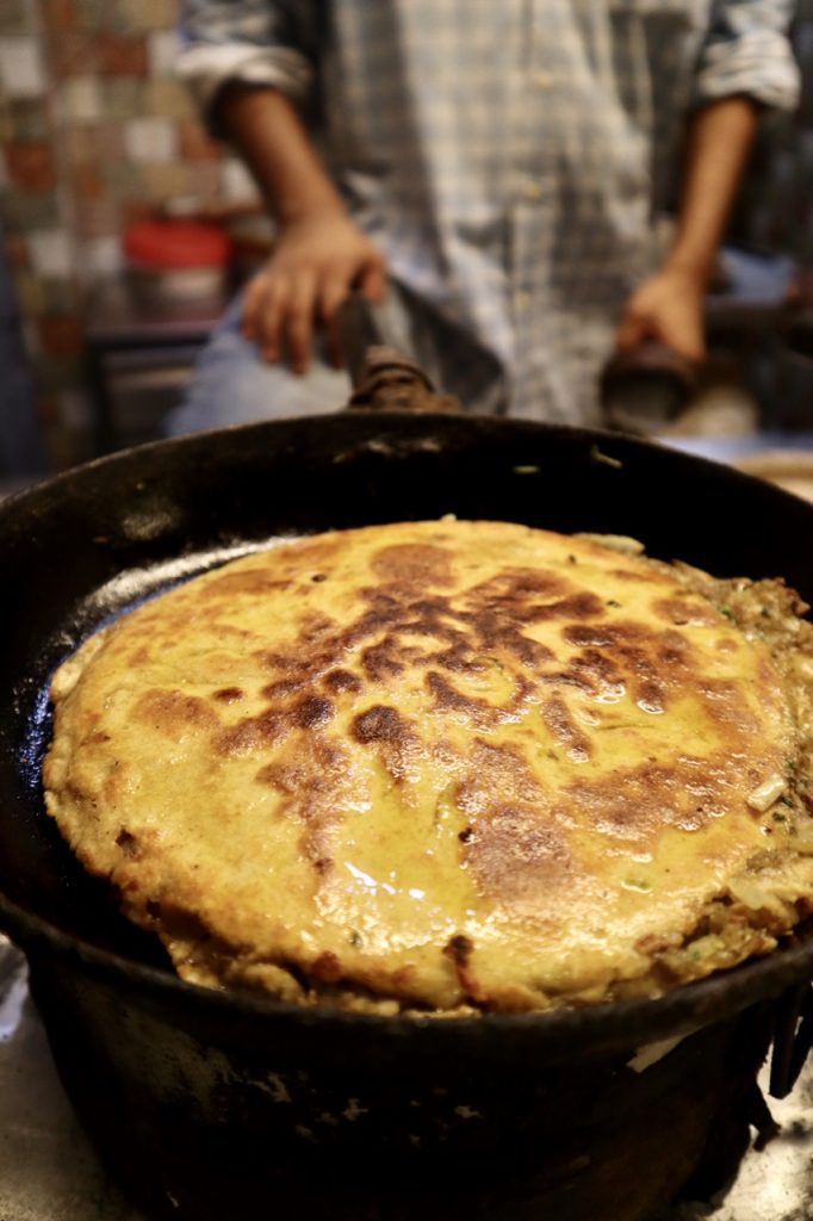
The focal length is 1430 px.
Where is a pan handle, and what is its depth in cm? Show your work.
Location: (384, 367)
Endpoints: (339, 311), (421, 411)
Size in pixels = √((421 - 339)² + (411 - 311)²) = 129 px
Real size ≈ 10.0 cm
Depth = focal length · real size / size in pixels = 1430 · 10.0 / 129 = 110.9 cm
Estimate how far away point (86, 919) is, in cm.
84.3
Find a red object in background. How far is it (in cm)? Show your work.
Location: (175, 245)
Endpoints: (123, 242), (230, 246)
Size in pixels = √((230 - 123)² + (246 - 242)²) = 107 px
Real size ≈ 16.5 cm
Depth = focal length · real size / size in pixels = 1430 · 16.5 / 107 = 220.5 cm
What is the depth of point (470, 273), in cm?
155.5
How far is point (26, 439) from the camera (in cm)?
233.4
